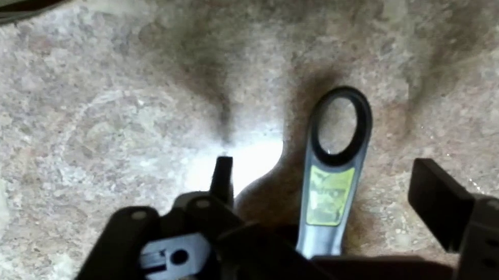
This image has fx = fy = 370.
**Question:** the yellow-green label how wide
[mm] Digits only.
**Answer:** 15

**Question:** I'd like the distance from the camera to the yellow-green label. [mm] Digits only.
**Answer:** 142

